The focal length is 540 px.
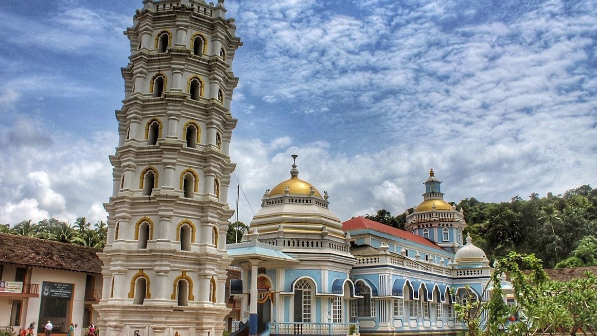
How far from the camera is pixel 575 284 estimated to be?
758 inches

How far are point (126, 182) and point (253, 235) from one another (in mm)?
9428

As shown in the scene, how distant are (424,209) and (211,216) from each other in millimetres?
36846

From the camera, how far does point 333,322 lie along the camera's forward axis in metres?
30.1

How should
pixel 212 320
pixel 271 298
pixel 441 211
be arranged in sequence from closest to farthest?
1. pixel 212 320
2. pixel 271 298
3. pixel 441 211

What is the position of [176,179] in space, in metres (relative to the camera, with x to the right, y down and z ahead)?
(-4.98, 0.48, 22.06)

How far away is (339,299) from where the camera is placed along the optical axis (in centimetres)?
3118

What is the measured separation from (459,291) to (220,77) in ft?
84.8

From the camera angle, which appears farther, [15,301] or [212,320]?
[15,301]

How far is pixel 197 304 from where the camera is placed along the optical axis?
21.0 m

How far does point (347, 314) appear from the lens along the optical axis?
31.8 metres

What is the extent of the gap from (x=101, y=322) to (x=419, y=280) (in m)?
21.3

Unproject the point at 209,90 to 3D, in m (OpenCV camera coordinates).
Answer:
(-4.01, -3.48, 24.24)

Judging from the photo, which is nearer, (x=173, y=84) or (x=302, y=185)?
(x=173, y=84)

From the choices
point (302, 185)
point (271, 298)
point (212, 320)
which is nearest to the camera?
point (212, 320)

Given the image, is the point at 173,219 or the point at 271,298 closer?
the point at 173,219

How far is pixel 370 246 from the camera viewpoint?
3648cm

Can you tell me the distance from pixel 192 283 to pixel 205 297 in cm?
74

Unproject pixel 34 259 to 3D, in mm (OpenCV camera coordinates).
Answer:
(-15237, 5262, 31160)

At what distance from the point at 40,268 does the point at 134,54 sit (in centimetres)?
1568

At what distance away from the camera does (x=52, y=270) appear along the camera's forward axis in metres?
32.8

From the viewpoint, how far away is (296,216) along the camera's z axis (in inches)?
1291

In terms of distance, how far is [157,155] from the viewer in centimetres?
2223
